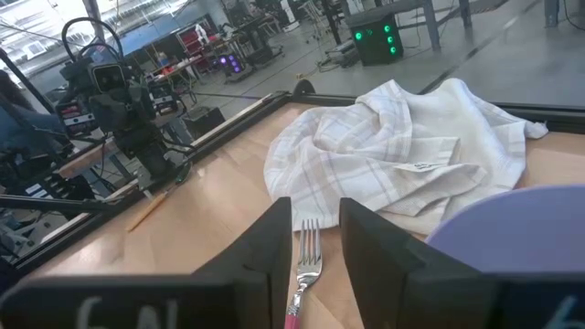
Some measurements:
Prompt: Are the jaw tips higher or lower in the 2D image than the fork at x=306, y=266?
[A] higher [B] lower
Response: [A]

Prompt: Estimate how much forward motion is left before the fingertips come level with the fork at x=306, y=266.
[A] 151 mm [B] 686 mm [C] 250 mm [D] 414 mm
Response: [A]

